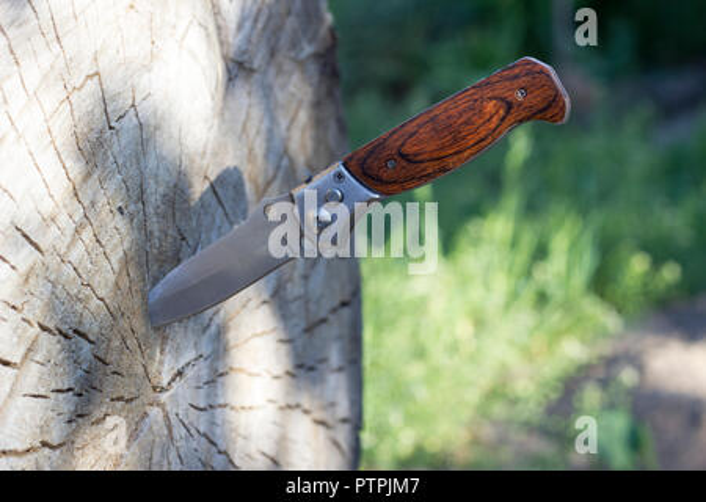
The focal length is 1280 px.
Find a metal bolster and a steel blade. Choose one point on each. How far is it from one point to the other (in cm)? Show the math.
Metal bolster: at (331, 193), depth ≈ 51.0 cm
Steel blade: at (217, 270), depth ≈ 50.2 cm
Offset in the image plane ≈ 5.4 cm
Depth offset = 51.0 − 50.2 = 0.8 cm
Total distance = √(offset in the image plane² + depth offset²) = √(5.4² + 0.8²) = 5.5 cm
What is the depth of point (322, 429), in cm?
61.7
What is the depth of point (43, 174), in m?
0.441
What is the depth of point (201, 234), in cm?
52.3
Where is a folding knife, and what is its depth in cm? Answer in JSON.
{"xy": [369, 181], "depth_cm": 51.2}
